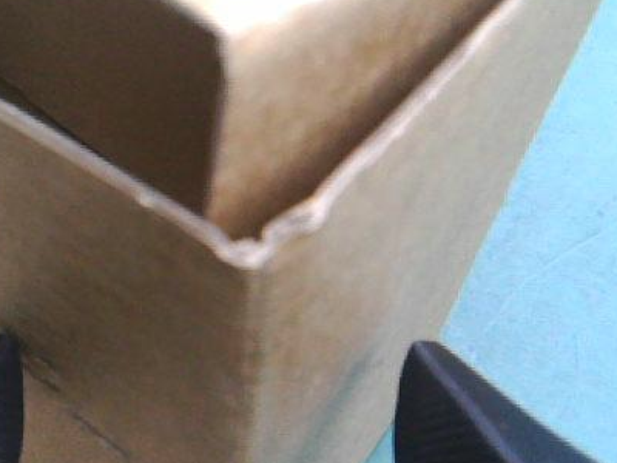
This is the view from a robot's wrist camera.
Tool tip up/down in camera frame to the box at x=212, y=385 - Up.
